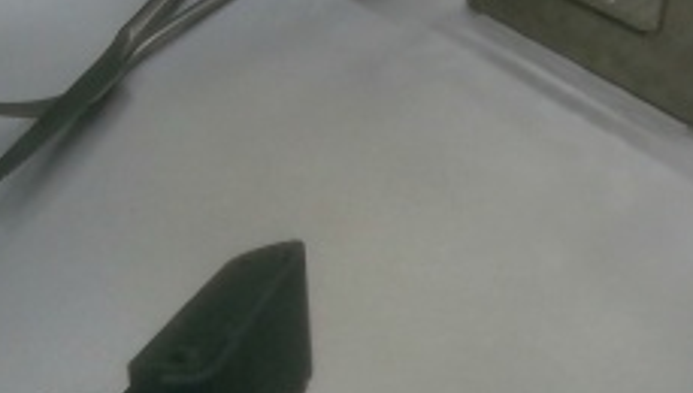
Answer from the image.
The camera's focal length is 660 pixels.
Prompt: Depth of the point at column 649, row 385 from the viewer in cm?
Response: 17.9 cm.

Prompt: For this image, determine the depth of the point at column 422, row 219. (Unit: cm)
Response: 24.1 cm.

Prompt: Give me the depth of the point at column 522, row 249. (Unit: cm)
Response: 22.2 cm.

Prompt: Which is farther from the spot the photo was taken from, the point at column 522, row 358 or the point at column 134, row 113?
Response: The point at column 134, row 113.

Prompt: How far into the scene is the point at column 155, row 37, counting from the camera in cm?
Response: 35.4 cm.

Prompt: what is distance of the point at column 431, row 185 to the camera
(Unit: cm)
Response: 25.1 cm.

Prompt: How far off is the point at column 522, row 249 from the point at column 522, row 358 in cm?
Response: 4.3 cm.

